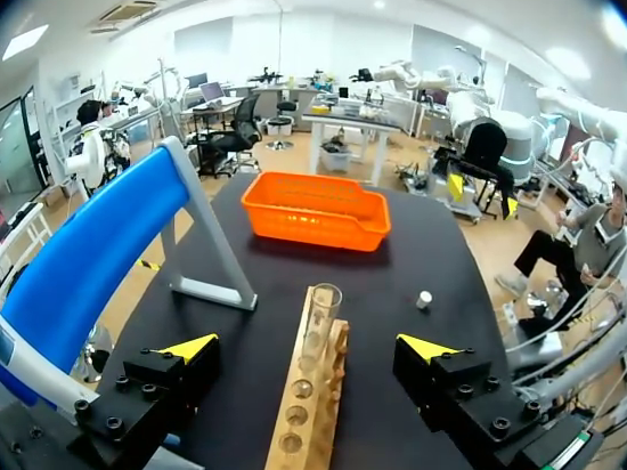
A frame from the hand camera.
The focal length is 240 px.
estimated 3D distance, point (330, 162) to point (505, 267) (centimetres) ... 198
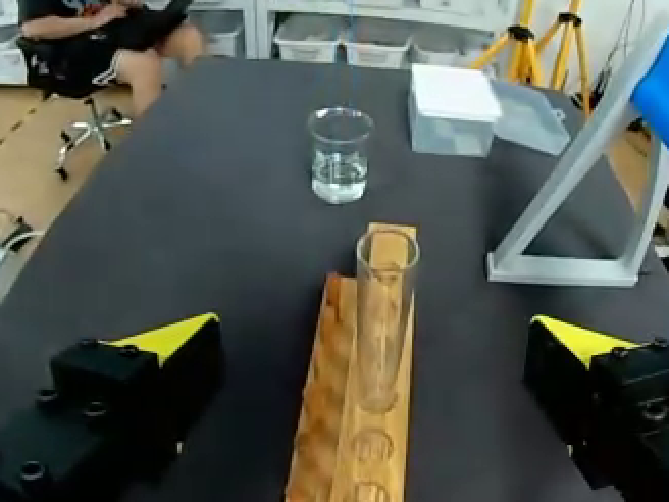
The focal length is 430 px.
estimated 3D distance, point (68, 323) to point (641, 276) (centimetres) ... 57
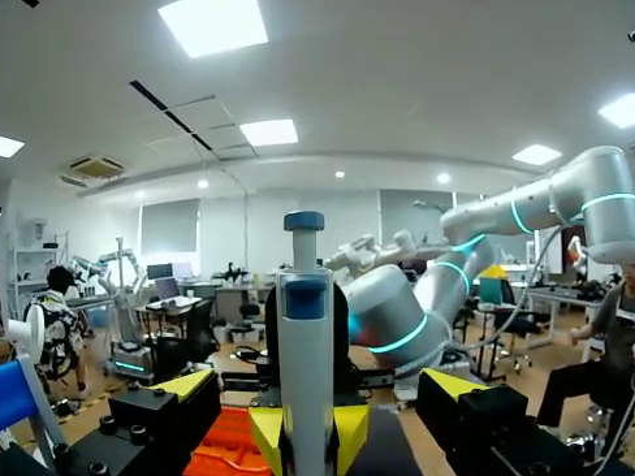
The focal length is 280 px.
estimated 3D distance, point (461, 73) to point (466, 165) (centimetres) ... 223
